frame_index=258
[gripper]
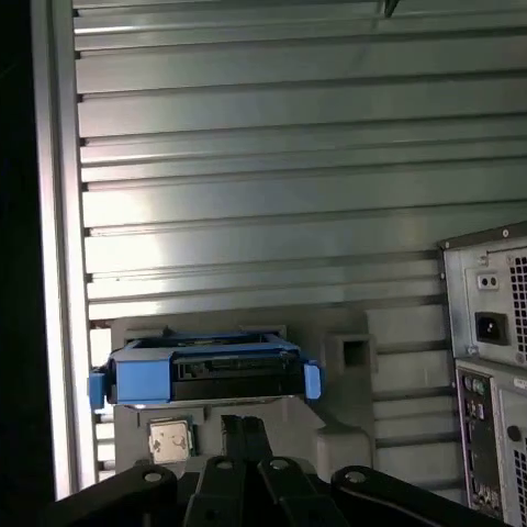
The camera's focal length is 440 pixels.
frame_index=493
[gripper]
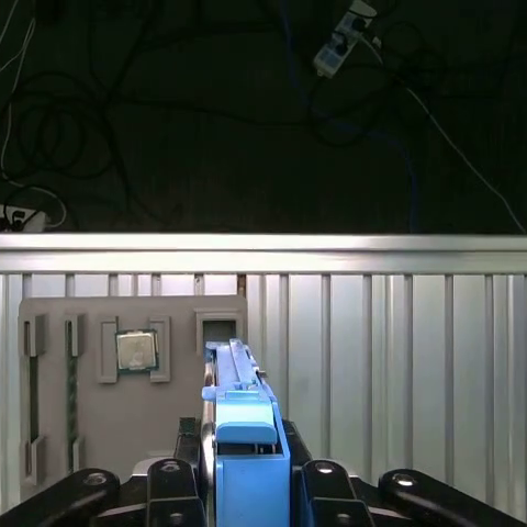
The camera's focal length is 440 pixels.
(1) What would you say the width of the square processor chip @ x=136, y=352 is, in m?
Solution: About 0.034 m.
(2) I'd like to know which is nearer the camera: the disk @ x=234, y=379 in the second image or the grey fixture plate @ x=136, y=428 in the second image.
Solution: The disk.
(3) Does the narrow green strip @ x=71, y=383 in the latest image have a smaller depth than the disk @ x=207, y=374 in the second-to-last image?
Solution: No.
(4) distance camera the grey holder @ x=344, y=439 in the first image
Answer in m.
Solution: About 0.226 m.
